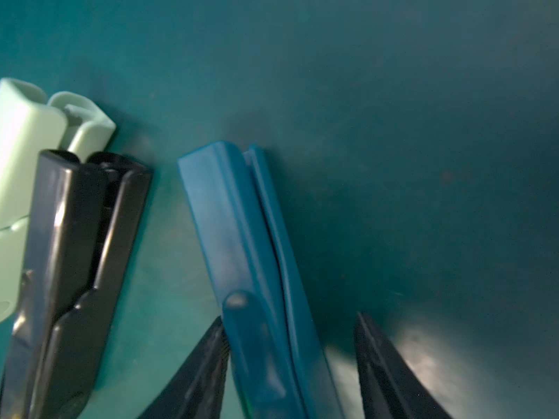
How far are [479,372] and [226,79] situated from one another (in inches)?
6.23

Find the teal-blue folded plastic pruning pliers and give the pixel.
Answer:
[255, 272]

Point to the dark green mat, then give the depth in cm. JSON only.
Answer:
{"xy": [455, 145], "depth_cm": 9.0}

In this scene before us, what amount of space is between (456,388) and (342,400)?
4.6 cm

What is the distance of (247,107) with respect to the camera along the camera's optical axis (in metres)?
0.11

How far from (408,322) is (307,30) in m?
0.12

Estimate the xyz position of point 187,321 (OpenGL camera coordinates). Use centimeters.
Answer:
(-4.8, -5.4, -12.4)

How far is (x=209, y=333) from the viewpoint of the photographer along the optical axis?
0.08 meters

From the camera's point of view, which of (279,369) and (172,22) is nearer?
(279,369)

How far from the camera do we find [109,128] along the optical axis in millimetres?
121

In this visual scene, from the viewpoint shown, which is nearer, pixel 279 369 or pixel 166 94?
pixel 279 369

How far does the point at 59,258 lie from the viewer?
0.320ft

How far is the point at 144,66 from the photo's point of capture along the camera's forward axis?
0.12m

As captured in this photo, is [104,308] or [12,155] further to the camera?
[104,308]

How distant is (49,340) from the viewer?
0.343 feet

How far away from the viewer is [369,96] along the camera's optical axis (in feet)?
0.32

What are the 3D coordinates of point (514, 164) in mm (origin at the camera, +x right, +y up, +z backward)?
(88, 16, -86)

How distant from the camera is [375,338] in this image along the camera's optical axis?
78 mm

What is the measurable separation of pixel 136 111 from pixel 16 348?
114 millimetres
